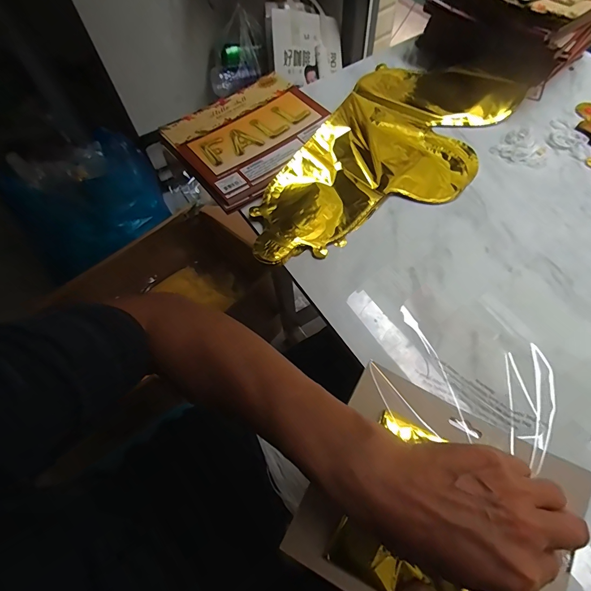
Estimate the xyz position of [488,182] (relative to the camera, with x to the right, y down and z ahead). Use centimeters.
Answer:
(23.7, -13.9, 43.3)

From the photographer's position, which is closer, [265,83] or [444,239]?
[444,239]

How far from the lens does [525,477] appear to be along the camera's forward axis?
0.738 feet

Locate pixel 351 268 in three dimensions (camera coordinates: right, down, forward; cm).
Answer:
(6.2, -2.9, 38.2)

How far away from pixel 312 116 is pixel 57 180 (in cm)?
74.5

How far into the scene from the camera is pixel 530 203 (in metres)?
0.417

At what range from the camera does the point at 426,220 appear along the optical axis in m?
0.410

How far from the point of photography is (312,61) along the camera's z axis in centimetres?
89.9

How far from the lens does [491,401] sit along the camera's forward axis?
1.005 ft

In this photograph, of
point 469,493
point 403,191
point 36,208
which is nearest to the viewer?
point 469,493

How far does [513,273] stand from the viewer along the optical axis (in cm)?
37.4

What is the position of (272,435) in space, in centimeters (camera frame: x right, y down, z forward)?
(-1.7, 10.4, 26.2)

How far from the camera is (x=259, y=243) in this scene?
1.281ft

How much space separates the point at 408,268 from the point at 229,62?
81.4 cm

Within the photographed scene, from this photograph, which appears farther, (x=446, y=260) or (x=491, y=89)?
(x=491, y=89)

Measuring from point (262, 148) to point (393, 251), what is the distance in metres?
0.215

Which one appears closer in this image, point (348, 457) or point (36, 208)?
point (348, 457)

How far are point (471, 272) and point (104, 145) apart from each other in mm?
921

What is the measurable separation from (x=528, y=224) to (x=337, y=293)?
0.238 m

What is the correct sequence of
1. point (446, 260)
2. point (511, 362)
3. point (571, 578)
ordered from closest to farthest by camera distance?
point (571, 578) < point (511, 362) < point (446, 260)

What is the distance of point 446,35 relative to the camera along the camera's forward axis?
19.93 inches

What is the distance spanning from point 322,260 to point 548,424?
25.3 cm

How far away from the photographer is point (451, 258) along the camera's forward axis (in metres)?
0.387
